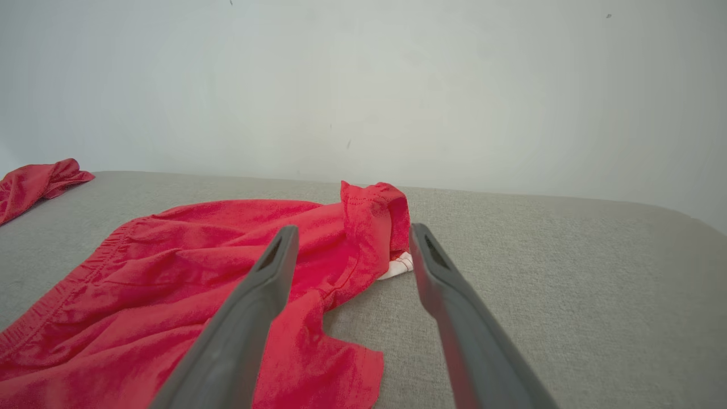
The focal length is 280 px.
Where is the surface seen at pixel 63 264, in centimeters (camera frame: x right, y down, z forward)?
(-30.2, 6.1, 26.9)

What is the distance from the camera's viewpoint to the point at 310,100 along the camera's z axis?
0.52 metres

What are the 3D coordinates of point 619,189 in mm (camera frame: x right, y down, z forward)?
(447, -26, 472)

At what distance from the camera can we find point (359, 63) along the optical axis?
46.3 centimetres

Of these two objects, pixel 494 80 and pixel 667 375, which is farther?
pixel 494 80

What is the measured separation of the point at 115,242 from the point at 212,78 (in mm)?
428

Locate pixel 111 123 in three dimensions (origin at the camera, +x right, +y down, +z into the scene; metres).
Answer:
(-0.608, -0.196, 0.655)

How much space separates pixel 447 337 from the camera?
7.3 centimetres

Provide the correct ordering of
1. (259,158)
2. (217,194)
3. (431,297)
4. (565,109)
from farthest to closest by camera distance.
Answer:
(259,158) → (565,109) → (217,194) → (431,297)

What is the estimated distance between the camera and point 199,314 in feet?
0.61

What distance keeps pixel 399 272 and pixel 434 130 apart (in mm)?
339

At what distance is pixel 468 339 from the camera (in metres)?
0.07

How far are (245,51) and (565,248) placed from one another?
560 mm

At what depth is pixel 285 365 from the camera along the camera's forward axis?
0.15 meters

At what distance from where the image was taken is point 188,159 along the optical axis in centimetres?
66.1

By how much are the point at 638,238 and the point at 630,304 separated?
11.1cm

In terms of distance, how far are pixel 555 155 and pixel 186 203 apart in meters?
0.57

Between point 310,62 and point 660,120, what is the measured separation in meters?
0.56

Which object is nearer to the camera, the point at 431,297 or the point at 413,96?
the point at 431,297

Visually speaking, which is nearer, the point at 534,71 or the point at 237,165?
the point at 534,71

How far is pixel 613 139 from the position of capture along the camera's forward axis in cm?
43.4

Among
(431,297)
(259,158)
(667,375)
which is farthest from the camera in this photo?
(259,158)

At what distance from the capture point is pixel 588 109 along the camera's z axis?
42.2 centimetres
